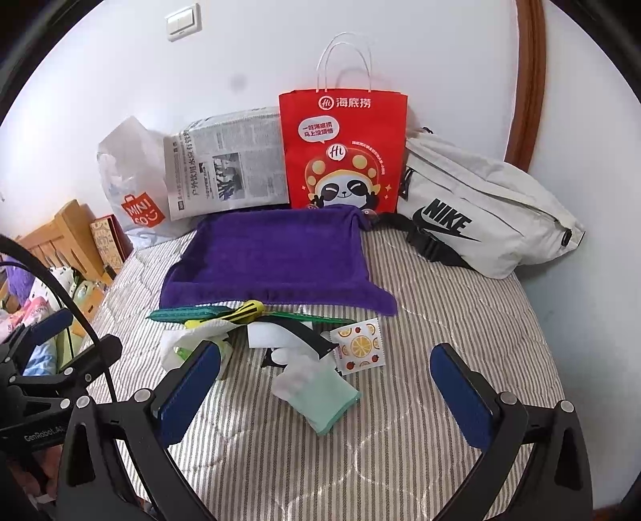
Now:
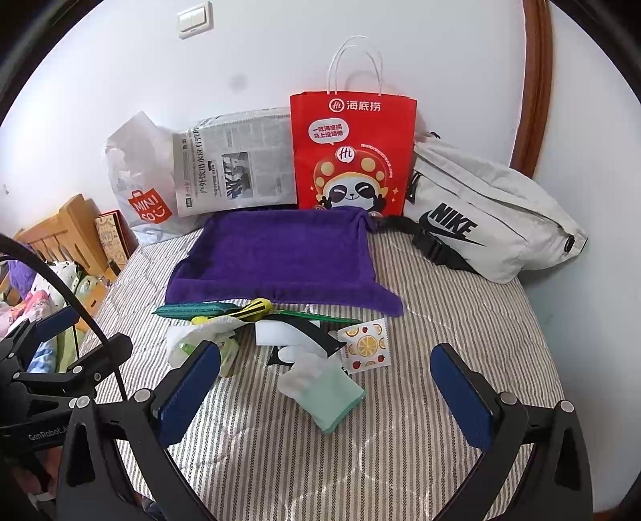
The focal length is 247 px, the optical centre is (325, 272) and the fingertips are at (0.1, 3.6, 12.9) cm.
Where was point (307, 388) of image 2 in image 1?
[300, 390]
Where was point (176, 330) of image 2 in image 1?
[169, 335]
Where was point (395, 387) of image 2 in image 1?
[390, 387]
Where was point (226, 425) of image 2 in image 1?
[222, 428]
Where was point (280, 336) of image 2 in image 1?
[272, 338]
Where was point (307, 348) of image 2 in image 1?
[300, 350]
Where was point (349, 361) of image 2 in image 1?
[343, 362]
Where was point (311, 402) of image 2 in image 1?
[305, 404]
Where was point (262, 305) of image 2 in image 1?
[254, 307]
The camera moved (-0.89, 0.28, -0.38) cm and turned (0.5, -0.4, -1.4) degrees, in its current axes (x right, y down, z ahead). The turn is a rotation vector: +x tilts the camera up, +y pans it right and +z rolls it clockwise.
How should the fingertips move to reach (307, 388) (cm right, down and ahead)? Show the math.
Same point in image 1: (300, 390)
Lens distortion: small
Without the rotation = (300, 390) rotated by (-0.5, 0.4, 1.4) degrees = (299, 392)
Shift in x = 299 - 307 = -8 px, too small to triangulate
Depth ≈ 25.2 cm
Right of the camera ≈ -2.1 cm
Down from the camera ≈ 12.8 cm
Offset = (right, down, depth) - fingertips = (-2.1, 12.8, 25.2) - (0.1, 3.6, 12.9) = (-2.2, 9.2, 12.3) cm
Would the fingertips close on that exact spot? no
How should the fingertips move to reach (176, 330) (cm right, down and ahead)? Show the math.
Same point in image 1: (169, 335)
Lens distortion: too large to triangulate
Depth ≈ 25.1 cm
Right of the camera ≈ -18.0 cm
Down from the camera ≈ 6.9 cm
Offset = (right, down, depth) - fingertips = (-18.0, 6.9, 25.1) - (0.1, 3.6, 12.9) = (-18.1, 3.3, 12.2) cm
Would the fingertips close on that exact spot? no
